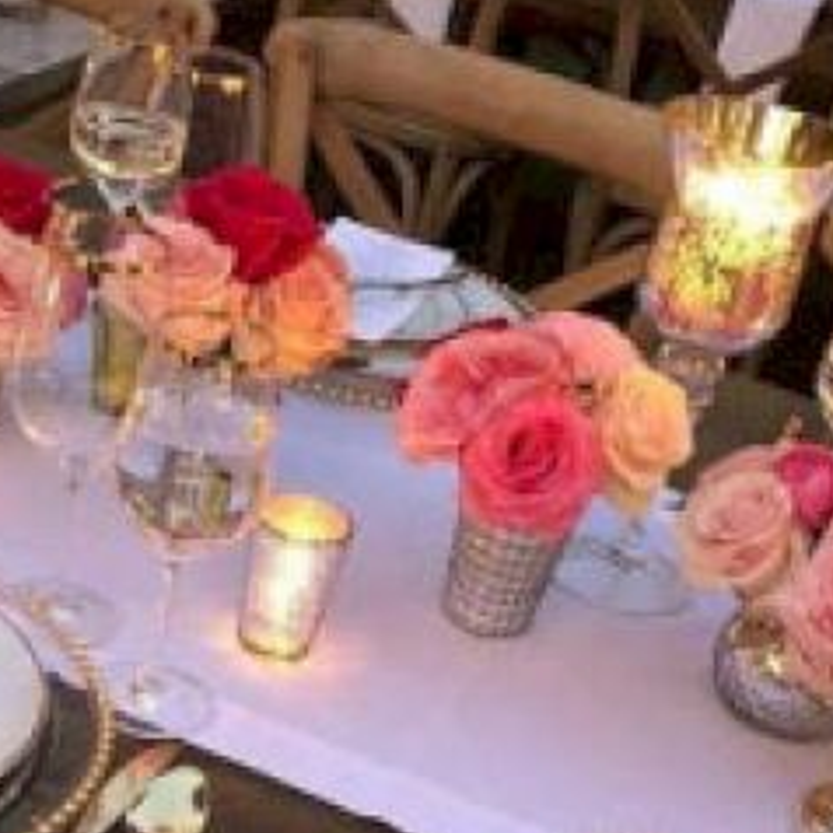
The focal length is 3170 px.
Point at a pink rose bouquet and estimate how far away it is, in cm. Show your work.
Position in the image: (544, 376)
Edge pixels: (411, 379), (691, 435)
Apparent span = √((691 - 411)² + (435 - 379)²) = 286 px
Actual span ≈ 15.3 cm
Depth = focal length × actual span / apparent span = 3170 × 15.3 / 286 = 169.6 cm
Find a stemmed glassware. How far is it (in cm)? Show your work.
Position in the image: (187, 505)
Edge pixels: (159, 733), (204, 365)
Apparent span = √((204 - 159)² + (733 - 365)²) = 371 px
Actual span ≈ 18.9 cm
Depth = focal length × actual span / apparent span = 3170 × 18.9 / 371 = 161.5 cm
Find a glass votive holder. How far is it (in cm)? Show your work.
Position in the image: (292, 575)
Edge pixels: (267, 656), (313, 498)
Apparent span = √((313 - 267)² + (656 - 498)²) = 165 px
Actual span ≈ 8.8 cm
Depth = focal length × actual span / apparent span = 3170 × 8.8 / 165 = 169.1 cm
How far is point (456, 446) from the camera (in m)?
1.702
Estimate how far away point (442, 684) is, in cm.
173.3
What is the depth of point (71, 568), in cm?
177.2
